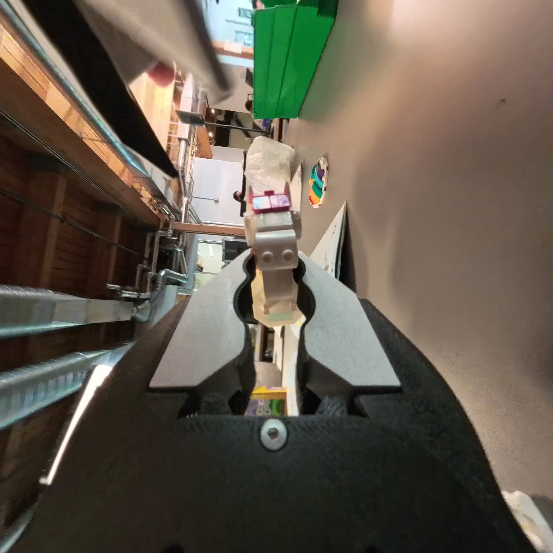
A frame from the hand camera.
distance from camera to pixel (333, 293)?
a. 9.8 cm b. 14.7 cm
a
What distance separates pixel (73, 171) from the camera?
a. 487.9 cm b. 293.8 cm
b
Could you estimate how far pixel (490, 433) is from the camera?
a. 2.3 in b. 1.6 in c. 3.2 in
c
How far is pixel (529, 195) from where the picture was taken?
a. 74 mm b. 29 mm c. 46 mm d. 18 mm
a
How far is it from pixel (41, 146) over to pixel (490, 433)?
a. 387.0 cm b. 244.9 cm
a
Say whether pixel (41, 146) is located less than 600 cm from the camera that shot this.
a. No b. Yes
b
